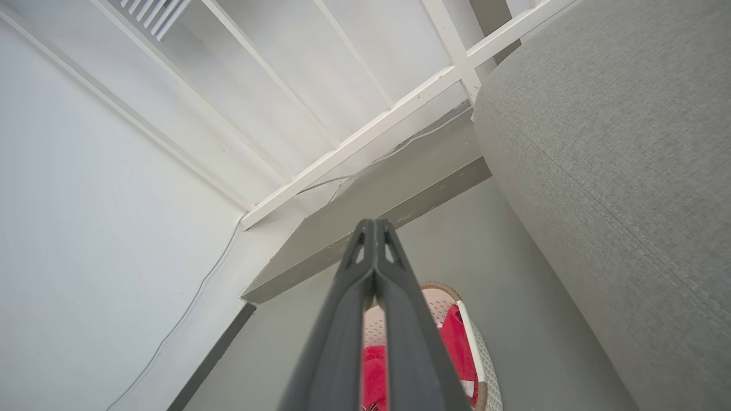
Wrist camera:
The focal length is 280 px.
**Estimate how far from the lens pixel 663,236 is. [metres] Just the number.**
0.158

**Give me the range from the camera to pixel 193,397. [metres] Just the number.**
0.932

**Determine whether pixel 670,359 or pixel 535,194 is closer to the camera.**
pixel 670,359

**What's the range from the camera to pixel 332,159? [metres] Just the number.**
0.840

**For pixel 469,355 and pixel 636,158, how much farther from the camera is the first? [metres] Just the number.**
0.225

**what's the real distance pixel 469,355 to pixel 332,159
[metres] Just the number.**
0.612

